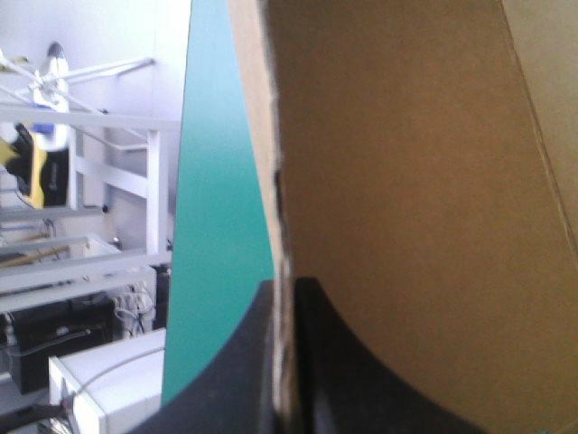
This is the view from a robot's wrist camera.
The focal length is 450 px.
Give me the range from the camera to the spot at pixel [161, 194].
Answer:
143.3 cm
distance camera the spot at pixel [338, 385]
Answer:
7.0 cm
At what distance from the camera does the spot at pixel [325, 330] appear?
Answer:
8.8 cm
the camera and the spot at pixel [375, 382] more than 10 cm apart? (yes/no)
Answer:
No
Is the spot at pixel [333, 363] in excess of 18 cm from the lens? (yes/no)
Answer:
No
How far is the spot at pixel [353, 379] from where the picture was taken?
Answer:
7.2 cm
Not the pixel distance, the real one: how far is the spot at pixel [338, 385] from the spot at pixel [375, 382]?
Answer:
0.6 cm
